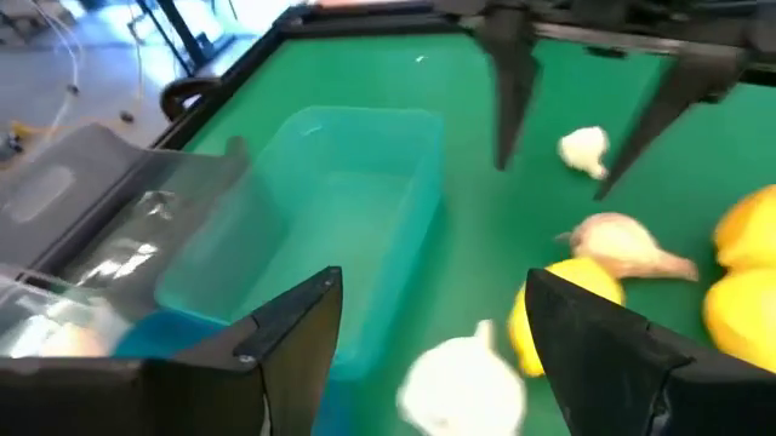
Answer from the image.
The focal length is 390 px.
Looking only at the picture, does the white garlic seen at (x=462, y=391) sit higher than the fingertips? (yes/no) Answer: No.
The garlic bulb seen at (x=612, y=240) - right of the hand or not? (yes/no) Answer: yes
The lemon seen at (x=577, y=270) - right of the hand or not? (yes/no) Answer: yes
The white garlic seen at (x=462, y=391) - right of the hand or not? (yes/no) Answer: yes
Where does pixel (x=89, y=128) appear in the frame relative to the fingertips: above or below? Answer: Pixel (x=89, y=128) appears above the fingertips in the frame.
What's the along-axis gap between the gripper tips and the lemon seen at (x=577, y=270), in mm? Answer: Approx. 91 mm.
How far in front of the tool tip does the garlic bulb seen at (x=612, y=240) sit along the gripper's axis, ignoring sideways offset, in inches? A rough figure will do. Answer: 4 in forward.
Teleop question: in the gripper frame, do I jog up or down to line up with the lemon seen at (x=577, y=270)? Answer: Move down.
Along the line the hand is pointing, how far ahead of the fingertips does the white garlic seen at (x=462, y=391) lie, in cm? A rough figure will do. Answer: 4 cm in the pointing direction.
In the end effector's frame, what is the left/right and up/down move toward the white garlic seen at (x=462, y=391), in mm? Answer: Move 21 mm right and 75 mm down.
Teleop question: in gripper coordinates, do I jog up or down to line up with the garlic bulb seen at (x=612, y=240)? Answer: Shift down.
